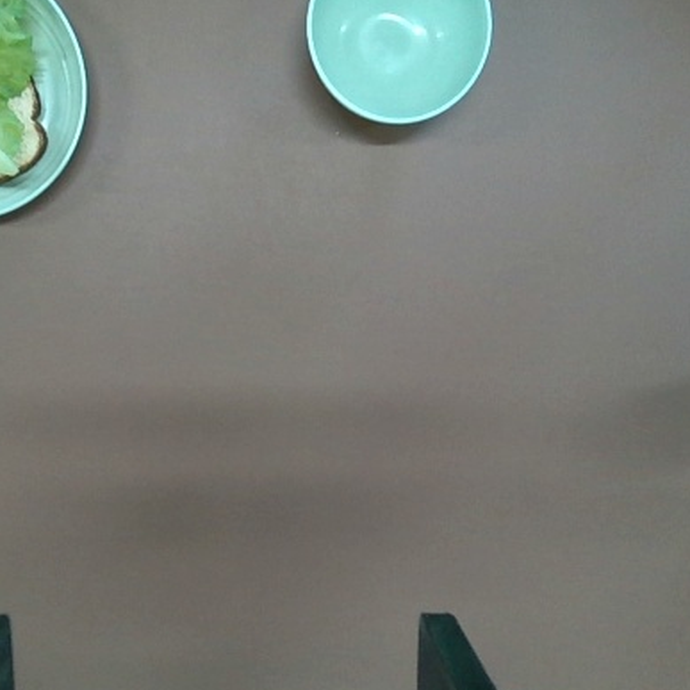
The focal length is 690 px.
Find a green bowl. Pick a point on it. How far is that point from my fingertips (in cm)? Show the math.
Where the fingertips would meet: at (217, 629), depth ≈ 16.4 cm
Green bowl: at (400, 16), depth ≈ 52.9 cm
Ahead = object depth - fingertip depth = 52.9 - 16.4 = 36.5 cm
Right of the fingertips ≈ 11.8 cm
Down from the fingertips ≈ -33.3 cm
Total distance = √(ahead² + right² + down²) = √(36.5² + 11.8² + (-33.3)²) = 50.8 cm
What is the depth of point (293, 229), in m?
0.57
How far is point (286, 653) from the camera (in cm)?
63.0
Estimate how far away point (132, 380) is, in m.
0.59
